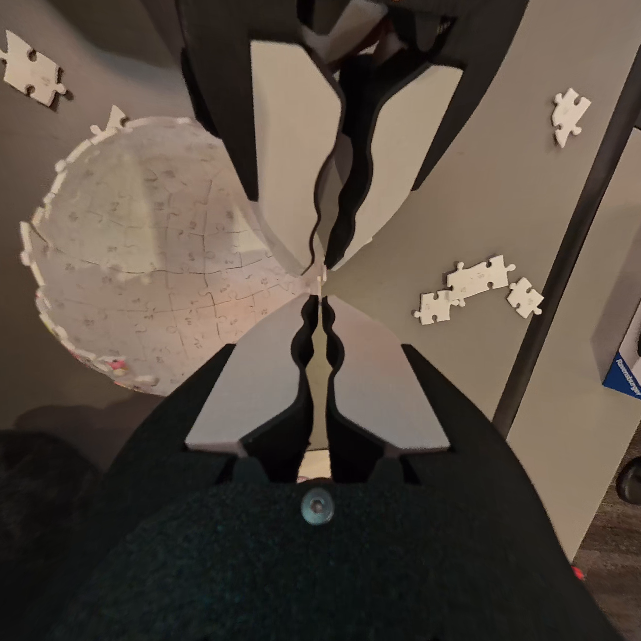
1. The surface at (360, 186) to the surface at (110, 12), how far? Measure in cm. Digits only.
21.4
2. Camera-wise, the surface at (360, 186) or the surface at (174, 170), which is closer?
surface at (360, 186)
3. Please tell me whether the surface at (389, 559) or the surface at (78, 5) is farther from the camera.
surface at (78, 5)
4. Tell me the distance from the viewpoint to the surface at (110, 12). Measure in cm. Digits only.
17.0
